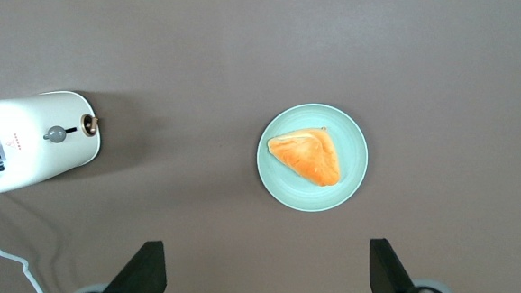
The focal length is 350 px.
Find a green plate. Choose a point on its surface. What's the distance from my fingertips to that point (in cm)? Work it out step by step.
Where the fingertips would meet: pixel (270, 237), depth ≈ 15.5 cm
Green plate: pixel (297, 193), depth ≈ 64.2 cm
Ahead = object depth - fingertip depth = 64.2 - 15.5 = 48.7 cm
Right of the fingertips ≈ 2.0 cm
Down from the fingertips ≈ 8.6 cm
Total distance = √(ahead² + right² + down²) = √(48.7² + 2.0² + 8.6²) = 49.5 cm
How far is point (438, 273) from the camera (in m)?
0.681
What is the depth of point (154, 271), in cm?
13.0
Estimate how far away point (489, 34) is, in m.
0.622
